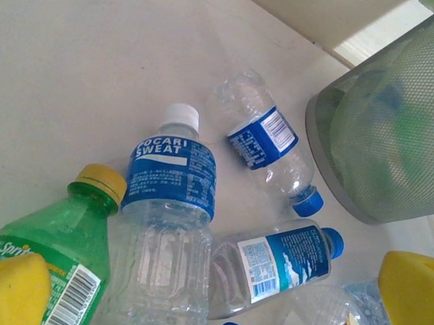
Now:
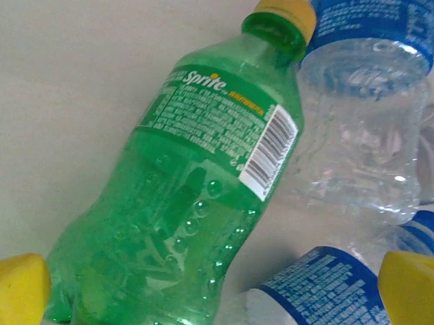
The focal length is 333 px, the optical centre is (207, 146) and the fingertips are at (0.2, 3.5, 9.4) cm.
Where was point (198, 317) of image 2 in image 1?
out of view
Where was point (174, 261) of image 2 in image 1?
out of view
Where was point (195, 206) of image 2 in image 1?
out of view
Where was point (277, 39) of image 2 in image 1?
[94, 200]
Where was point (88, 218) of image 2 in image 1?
out of view
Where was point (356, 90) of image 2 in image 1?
[154, 237]
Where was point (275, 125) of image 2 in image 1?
[76, 281]
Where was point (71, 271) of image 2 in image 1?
out of view
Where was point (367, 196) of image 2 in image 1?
out of view
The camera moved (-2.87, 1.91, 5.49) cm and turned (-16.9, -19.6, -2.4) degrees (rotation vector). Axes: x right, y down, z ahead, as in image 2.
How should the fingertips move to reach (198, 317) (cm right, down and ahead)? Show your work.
Match in image 1: out of view, so can't triangulate
Estimated depth ~ 10.1 cm
Right of the camera = (x - centre x) * depth / focal length = (198 - 207) * 10.1 / 333 = -0.3 cm
Down from the camera = (y - centre y) * depth / focal length = (317 - 146) * 10.1 / 333 = 5.2 cm
Offset = (right, down, depth) - fingertips = (-0.3, 5.2, 10.1) - (0.2, 3.5, 9.4) = (-0.5, 1.7, 0.7) cm
Between the fingers? no
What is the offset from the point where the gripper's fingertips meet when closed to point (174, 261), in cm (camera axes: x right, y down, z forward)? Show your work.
Match in image 1: out of view, so can't triangulate
Estimated depth ~ 10.0 cm
Right of the camera = (x - centre x) * depth / focal length = (174 - 207) * 10.0 / 333 = -1.0 cm
Down from the camera = (y - centre y) * depth / focal length = (261 - 146) * 10.0 / 333 = 3.5 cm
Offset = (right, down, depth) - fingertips = (-1.0, 3.5, 10.0) - (0.2, 3.5, 9.4) = (-1.2, 0.0, 0.6) cm
Between the fingers? maybe
